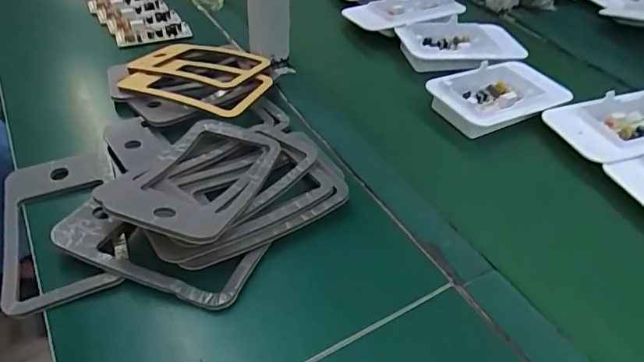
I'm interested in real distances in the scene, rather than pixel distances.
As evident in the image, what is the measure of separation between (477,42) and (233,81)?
350mm

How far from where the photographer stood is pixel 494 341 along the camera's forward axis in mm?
366

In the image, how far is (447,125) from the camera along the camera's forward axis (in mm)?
593

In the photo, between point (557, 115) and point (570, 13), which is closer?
point (557, 115)

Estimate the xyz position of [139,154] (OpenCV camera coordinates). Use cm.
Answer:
(-18.6, -2.7, 48.6)

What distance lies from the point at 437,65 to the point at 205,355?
0.50 m

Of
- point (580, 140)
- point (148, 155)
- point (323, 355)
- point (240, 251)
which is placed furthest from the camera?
point (580, 140)

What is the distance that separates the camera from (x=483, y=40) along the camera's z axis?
671mm

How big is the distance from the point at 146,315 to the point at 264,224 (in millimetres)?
119

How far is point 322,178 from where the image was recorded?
0.46 m

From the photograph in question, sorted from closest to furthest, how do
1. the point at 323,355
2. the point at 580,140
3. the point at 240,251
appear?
the point at 323,355 → the point at 240,251 → the point at 580,140

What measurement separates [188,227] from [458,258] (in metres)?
0.23

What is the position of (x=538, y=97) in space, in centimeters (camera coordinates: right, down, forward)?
(26.7, -10.3, 58.5)

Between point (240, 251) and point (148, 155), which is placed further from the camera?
point (148, 155)

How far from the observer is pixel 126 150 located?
1.616ft

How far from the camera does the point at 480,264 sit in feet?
1.36

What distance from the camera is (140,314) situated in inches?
14.62

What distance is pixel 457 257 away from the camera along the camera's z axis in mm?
419

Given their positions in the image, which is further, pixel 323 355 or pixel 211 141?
pixel 211 141

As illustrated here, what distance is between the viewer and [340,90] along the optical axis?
65.5 centimetres

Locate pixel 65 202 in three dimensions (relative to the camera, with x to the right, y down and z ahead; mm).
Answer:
(-250, 21, 462)

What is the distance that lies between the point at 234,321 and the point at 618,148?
45.2 centimetres

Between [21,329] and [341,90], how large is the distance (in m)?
1.00
